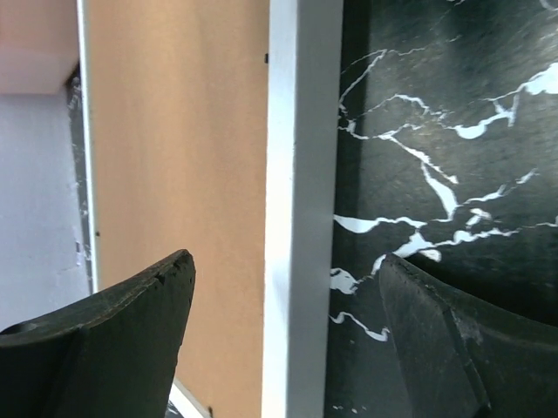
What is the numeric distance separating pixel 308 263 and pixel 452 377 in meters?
0.087

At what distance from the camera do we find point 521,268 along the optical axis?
0.365 ft

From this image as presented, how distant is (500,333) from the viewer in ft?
0.224

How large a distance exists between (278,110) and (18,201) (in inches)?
21.82

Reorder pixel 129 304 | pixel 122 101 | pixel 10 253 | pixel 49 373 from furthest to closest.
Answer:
pixel 10 253 > pixel 122 101 > pixel 129 304 > pixel 49 373

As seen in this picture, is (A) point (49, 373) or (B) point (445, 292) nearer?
(A) point (49, 373)

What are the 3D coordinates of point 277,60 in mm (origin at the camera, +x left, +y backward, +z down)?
(0, -153, -60)

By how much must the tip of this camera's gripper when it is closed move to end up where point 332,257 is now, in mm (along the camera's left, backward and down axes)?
(-21, -23, 3)

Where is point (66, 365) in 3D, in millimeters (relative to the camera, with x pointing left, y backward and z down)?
(37, -66, 27)

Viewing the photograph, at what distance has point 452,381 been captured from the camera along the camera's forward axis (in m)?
0.082

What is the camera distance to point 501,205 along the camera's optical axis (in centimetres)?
11.5

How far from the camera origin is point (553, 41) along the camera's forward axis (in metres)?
0.101

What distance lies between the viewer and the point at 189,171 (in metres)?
0.249

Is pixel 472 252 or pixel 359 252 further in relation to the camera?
pixel 359 252

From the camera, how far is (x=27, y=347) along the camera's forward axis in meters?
0.057

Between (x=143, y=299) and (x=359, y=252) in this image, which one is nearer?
(x=143, y=299)

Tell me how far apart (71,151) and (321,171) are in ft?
1.842

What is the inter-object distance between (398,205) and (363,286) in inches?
1.57

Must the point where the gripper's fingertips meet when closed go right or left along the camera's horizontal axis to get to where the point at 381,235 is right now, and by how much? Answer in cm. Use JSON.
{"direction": "right", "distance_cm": 3.8}

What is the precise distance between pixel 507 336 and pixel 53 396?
0.079 meters

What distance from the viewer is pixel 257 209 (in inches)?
7.72

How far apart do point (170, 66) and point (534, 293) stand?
0.798ft

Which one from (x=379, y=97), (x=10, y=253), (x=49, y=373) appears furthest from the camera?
(x=10, y=253)

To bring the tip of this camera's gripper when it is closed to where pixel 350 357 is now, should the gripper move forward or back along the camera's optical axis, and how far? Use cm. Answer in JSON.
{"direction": "forward", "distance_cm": 1.9}

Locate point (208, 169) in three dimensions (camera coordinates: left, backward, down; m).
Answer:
(0.042, -0.230, -0.024)

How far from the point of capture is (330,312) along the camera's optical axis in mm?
176

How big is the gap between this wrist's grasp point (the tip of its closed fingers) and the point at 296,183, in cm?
3.0
